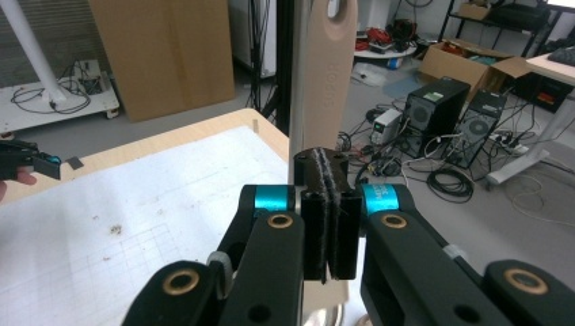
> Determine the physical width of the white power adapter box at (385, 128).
Around 144mm.
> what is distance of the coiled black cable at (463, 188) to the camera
Around 1497mm.
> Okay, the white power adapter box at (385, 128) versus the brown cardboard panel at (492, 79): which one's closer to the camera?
The white power adapter box.
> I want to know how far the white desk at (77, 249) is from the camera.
Around 456mm.
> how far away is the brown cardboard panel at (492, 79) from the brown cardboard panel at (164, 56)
Around 2233mm.
